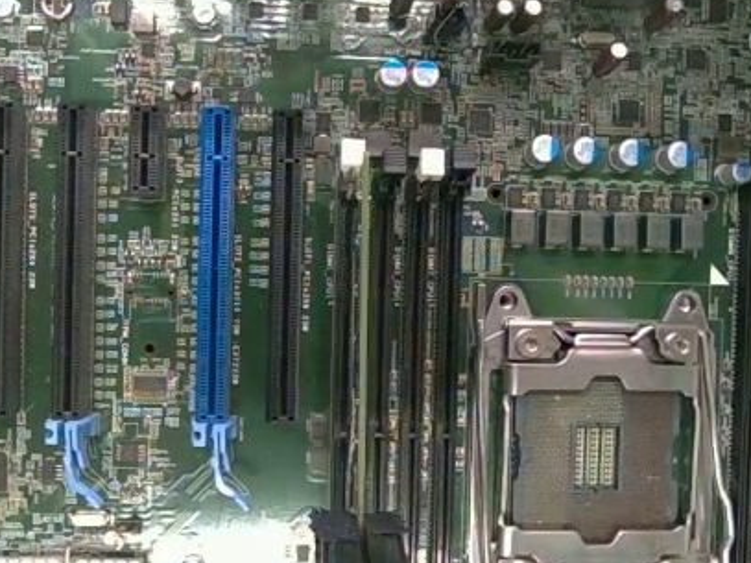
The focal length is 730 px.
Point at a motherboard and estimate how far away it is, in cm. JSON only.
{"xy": [253, 257], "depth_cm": 21.9}
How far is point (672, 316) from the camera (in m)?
0.225
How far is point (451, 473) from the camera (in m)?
0.221
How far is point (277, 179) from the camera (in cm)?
21.6
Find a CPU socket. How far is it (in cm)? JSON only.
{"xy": [598, 497], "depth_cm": 22.2}
